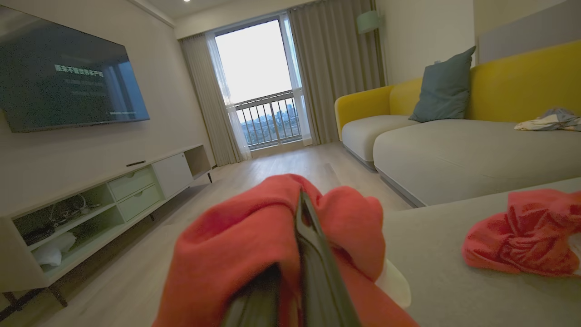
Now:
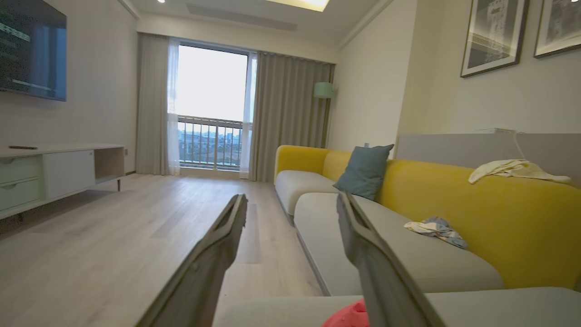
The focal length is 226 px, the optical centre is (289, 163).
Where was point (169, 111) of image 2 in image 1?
[226, 103]
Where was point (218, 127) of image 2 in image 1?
[271, 103]
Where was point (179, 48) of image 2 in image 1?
[216, 39]
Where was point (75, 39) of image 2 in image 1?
[135, 64]
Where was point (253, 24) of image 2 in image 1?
out of view
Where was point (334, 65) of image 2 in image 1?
out of view
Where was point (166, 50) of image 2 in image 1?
[206, 47]
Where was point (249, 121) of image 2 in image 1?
[298, 86]
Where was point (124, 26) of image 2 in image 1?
[164, 38]
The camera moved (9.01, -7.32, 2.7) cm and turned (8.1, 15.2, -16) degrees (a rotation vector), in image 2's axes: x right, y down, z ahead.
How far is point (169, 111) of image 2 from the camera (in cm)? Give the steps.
Match in image 1: (226, 103)
Lens distortion: small
Without the rotation = (226, 103) rotated by (-8.1, -15.2, 16) degrees = (176, 107)
Parallax in x = 176 - 169 = 7 px, too small to triangulate
Estimated depth ≈ 325.1 cm
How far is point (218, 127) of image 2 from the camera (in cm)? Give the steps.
Match in image 1: (271, 103)
Lens distortion: small
Without the rotation = (271, 103) rotated by (-8.1, -15.2, 16) degrees = (224, 123)
Parallax in x = 224 - 218 = 6 px, too small to triangulate
Estimated depth ≈ 355.7 cm
